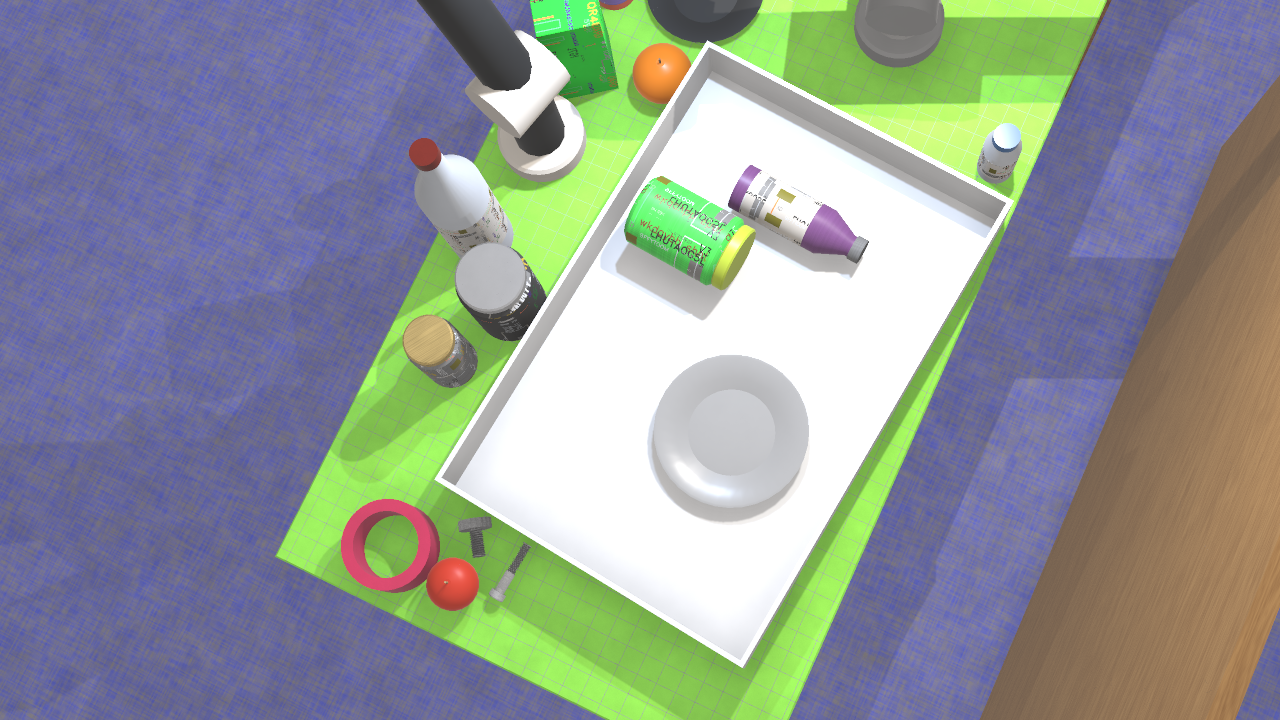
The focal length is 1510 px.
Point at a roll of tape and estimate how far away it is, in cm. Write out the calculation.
Pixel: (359, 536)
Edge pixels: (346, 524), (431, 567)
Size in pixels = sqrt((431 - 346)^2 + (567 - 524)^2) = 95 px
Physical size: about 11.0 cm
Distance from the camera = focal length * physical size / size in pixels = 1510 * 11.0 / 95 = 174.8 cm
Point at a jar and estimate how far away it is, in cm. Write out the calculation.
Pixel: (499, 290)
Edge pixels: (472, 314), (527, 265)
Size in pixels = sqrt((527 - 472)^2 + (314 - 265)^2) = 74 px
Physical size: about 8.1 cm
Distance from the camera = focal length * physical size / size in pixels = 1510 * 8.1 / 74 = 165.3 cm
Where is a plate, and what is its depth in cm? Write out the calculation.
Pixel: (731, 431)
Edge pixels: (654, 431), (808, 431)
Size in pixels = 808 - 654 = 154 px
Physical size: about 17.6 cm
Distance from the camera = focal length * physical size / size in pixels = 1510 * 17.6 / 154 = 172.6 cm
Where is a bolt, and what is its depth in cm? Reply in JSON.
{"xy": [509, 574], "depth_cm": 172.1}
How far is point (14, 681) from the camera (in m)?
2.63
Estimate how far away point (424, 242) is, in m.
2.73
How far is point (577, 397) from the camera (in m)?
1.77
